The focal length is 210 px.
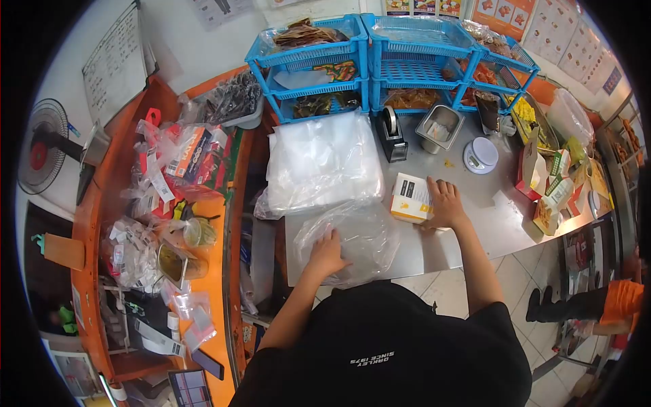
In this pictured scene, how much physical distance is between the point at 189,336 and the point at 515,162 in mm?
1423

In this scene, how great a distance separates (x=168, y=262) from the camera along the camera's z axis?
515mm

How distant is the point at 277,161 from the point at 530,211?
88.1 cm

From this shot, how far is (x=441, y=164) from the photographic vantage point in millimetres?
596

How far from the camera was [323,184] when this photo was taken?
1.760 ft

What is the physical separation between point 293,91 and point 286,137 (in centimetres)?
14.9

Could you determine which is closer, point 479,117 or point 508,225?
point 508,225

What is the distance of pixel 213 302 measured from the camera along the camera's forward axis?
57.1 centimetres

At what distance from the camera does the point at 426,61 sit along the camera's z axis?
1.792ft

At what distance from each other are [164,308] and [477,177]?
1.297 meters

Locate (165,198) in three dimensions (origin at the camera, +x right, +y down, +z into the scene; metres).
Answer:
(-0.613, -0.049, 0.563)

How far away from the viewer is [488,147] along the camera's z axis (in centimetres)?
54.5

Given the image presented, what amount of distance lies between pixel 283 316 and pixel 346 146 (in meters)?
0.453

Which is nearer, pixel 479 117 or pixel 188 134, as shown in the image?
pixel 188 134

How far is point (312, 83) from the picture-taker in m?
0.546

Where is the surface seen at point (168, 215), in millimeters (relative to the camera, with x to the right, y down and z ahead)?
(-675, 16, 642)

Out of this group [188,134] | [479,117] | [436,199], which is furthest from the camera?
[479,117]

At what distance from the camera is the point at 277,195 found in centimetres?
54.9

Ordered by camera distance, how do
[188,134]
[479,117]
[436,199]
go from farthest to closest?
[479,117] > [188,134] > [436,199]

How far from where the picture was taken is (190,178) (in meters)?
0.526

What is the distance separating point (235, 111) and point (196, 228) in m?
0.436

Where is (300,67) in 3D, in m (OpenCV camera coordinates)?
(-0.124, -0.505, 0.596)
